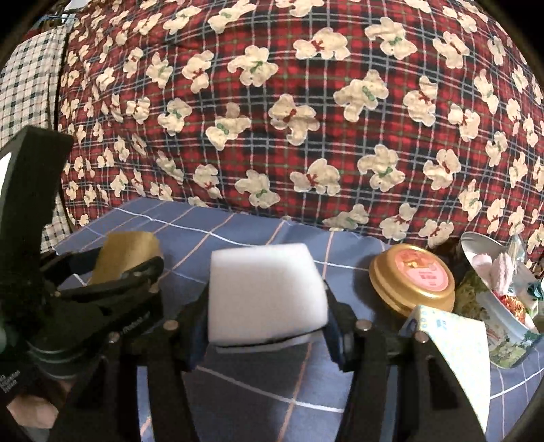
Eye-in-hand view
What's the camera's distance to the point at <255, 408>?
Roughly 11.2 centimeters.
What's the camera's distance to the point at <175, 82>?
Roughly 26.6 centimeters.
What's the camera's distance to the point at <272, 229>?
Roughly 34.0 centimeters.
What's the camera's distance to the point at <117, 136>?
Roughly 40.3 centimeters.
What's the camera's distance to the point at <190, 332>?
Roughly 7.1 centimeters.
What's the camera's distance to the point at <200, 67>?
Roughly 24.4 centimeters.
